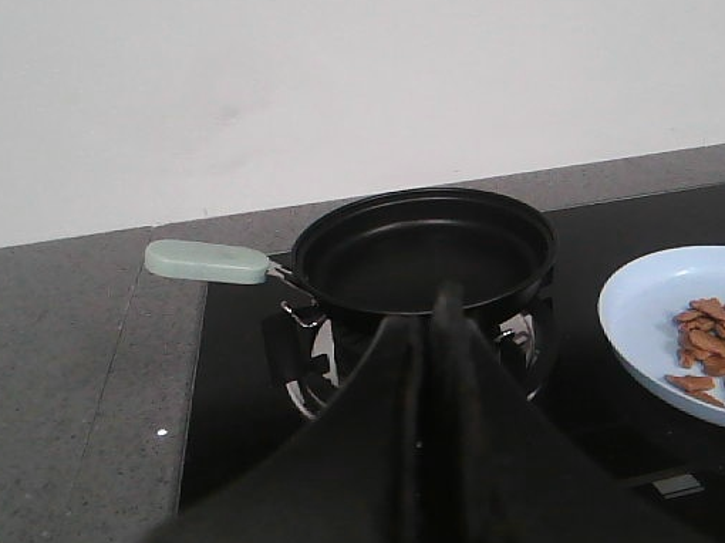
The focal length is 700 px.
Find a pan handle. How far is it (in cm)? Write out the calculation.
Position in the image: (208, 262)
Edges: (145, 252), (295, 277)
Size in pixels = √((295 − 145)² + (277 − 252)²) = 152 px
Physical size ≈ 8.3 cm
Distance = focal length × physical size ÷ size in pixels = 700 × 8.3 ÷ 152 = 38.2 cm
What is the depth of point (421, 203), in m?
0.505
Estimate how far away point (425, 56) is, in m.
0.669
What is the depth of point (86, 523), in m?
0.370
